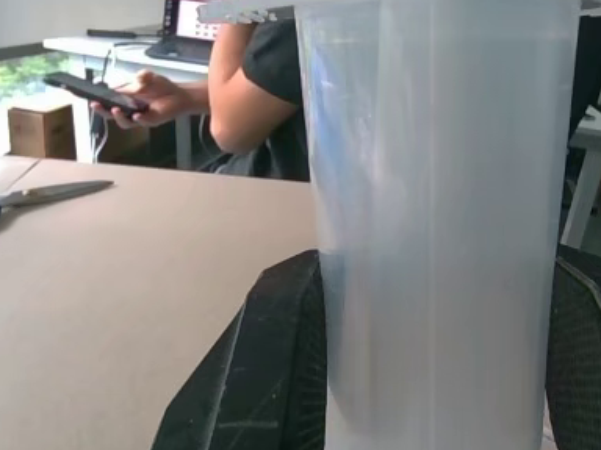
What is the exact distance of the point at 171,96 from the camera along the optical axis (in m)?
0.960

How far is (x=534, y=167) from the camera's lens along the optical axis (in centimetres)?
8.0

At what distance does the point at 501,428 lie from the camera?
8.9 cm

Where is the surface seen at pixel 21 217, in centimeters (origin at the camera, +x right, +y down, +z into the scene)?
(-21.0, -0.5, 49.1)

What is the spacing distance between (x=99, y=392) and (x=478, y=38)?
0.281 metres

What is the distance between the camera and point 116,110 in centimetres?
94.9

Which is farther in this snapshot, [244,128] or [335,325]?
[244,128]

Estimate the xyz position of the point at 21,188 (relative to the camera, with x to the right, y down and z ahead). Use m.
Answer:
(-0.229, -0.030, 0.535)

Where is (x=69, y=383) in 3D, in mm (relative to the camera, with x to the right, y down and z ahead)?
(-112, 78, 314)

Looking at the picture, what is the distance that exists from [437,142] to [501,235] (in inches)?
0.61

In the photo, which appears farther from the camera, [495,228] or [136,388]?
[136,388]

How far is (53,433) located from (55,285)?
13.8 cm

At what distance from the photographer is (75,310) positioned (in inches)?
14.77

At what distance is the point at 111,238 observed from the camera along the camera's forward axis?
1.538 ft

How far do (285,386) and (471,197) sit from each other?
3.5cm

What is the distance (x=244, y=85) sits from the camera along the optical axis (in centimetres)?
84.5

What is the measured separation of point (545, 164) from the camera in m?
0.080

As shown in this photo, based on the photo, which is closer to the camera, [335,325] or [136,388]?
[335,325]

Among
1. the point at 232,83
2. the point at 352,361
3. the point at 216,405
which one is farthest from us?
the point at 232,83

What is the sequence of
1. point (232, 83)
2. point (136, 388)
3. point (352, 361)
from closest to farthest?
1. point (352, 361)
2. point (136, 388)
3. point (232, 83)

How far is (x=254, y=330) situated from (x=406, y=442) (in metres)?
0.032

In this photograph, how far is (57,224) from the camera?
0.484 meters

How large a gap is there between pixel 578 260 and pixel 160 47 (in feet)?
4.586
